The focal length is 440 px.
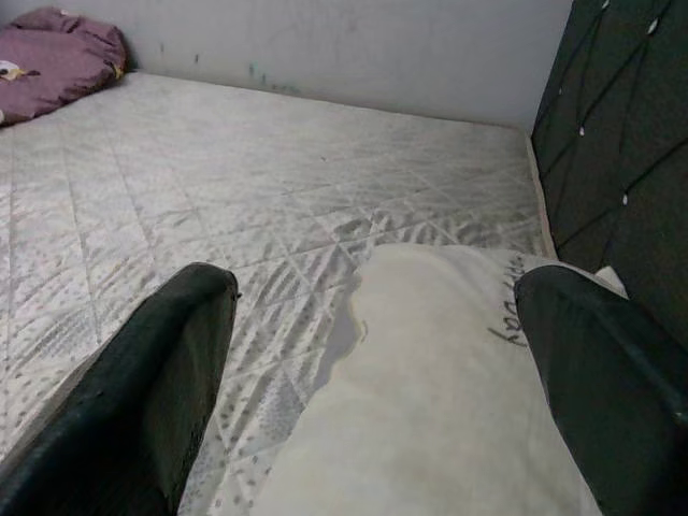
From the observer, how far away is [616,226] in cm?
54.7

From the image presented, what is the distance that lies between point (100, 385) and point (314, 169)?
925 millimetres

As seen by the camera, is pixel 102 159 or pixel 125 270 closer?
pixel 125 270

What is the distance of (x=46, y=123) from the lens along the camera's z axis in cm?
108.9

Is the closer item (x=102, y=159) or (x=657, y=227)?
(x=657, y=227)

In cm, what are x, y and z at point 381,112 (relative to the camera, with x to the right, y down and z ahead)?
(11.1, -39.9, 125.4)

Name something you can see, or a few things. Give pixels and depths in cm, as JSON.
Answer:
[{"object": "pillow", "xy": [430, 376], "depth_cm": 33.7}]

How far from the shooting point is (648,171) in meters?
0.496

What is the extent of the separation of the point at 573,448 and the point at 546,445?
0.811ft

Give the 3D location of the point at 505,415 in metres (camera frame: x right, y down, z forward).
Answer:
(0.119, 0.119, 0.319)

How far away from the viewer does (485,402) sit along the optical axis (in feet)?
1.066

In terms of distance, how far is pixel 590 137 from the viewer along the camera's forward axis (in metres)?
0.706

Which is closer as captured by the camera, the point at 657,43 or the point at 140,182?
the point at 657,43

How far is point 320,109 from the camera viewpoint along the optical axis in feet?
4.098

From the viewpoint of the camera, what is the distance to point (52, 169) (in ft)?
2.971

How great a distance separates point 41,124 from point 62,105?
12.7cm

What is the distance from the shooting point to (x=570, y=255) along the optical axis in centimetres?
67.9

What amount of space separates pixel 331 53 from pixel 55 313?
3.229 feet
